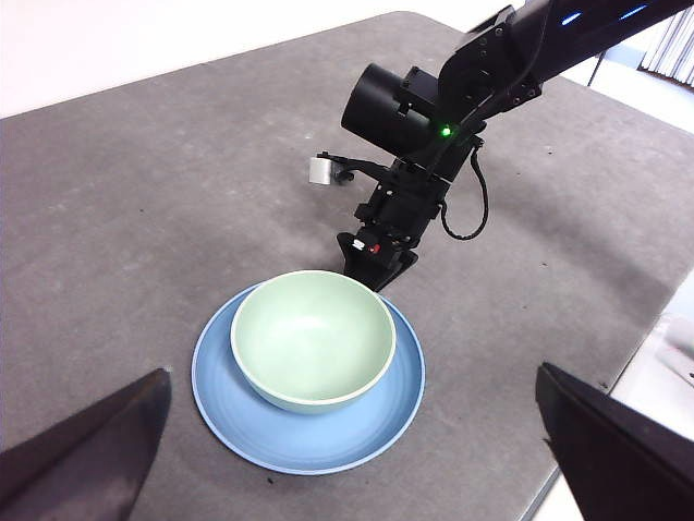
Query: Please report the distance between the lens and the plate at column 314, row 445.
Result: Roughly 404 mm
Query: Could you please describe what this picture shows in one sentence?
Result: A black robotic arm reaches down beside a pale green bowl that sits on a blue plate on a grey surface.
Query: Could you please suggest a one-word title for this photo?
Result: Robotics
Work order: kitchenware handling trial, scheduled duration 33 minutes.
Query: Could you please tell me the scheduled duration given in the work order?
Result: The scheduled duration is 33 minutes.
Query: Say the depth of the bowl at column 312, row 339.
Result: Roughly 471 mm
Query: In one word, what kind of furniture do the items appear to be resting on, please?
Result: Table
